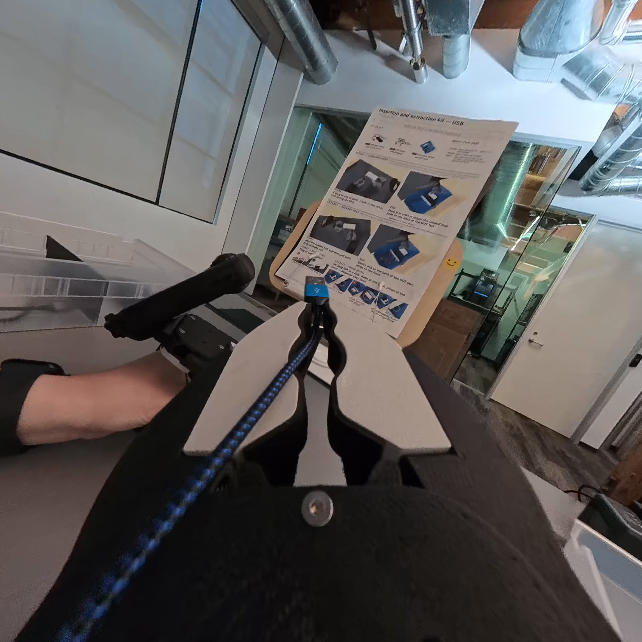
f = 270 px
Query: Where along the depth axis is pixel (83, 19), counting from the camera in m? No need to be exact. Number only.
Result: 1.9
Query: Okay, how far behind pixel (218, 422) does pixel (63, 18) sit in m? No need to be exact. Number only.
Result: 1.8
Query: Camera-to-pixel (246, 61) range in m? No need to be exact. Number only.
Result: 2.9
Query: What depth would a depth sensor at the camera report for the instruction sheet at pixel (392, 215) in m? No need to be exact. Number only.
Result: 0.5
